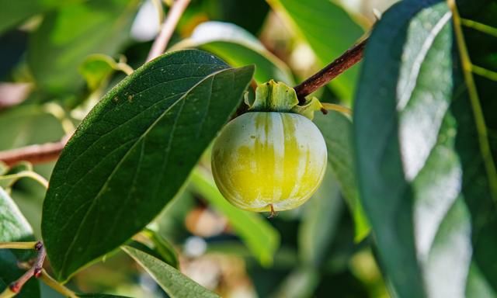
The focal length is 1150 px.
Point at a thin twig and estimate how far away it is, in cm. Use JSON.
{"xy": [331, 71], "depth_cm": 46.0}
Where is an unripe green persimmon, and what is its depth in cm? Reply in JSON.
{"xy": [269, 161], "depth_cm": 45.4}
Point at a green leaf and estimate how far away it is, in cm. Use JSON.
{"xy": [135, 154], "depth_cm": 41.8}
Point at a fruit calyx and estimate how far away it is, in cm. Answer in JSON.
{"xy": [281, 100], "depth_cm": 47.5}
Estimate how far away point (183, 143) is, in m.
0.406
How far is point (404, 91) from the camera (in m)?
0.395
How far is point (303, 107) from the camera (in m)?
0.477
